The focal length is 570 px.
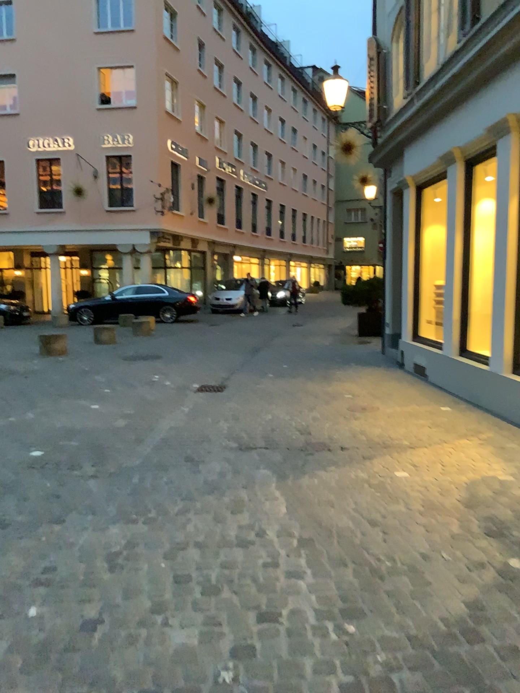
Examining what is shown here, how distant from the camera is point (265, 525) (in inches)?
120

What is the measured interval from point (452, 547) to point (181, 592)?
1.29m

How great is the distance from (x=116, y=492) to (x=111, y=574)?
108cm

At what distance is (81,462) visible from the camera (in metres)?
4.24

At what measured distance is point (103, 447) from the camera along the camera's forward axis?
4.64m

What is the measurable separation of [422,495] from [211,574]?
4.80 feet

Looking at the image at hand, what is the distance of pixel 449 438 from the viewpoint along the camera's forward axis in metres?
4.61

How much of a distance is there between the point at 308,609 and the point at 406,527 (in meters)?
0.91

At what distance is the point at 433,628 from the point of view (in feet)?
6.90

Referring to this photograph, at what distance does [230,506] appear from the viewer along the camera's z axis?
332cm

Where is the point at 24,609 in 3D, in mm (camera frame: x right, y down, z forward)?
(-935, 1078, 2291)

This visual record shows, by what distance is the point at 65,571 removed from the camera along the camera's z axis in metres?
2.61

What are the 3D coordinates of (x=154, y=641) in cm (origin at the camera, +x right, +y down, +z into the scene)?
(-38, 109, 207)

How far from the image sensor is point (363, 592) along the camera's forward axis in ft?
7.72

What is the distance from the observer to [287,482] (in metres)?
3.70

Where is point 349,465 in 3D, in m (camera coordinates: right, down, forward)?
(0.63, 0.88, 4.00)
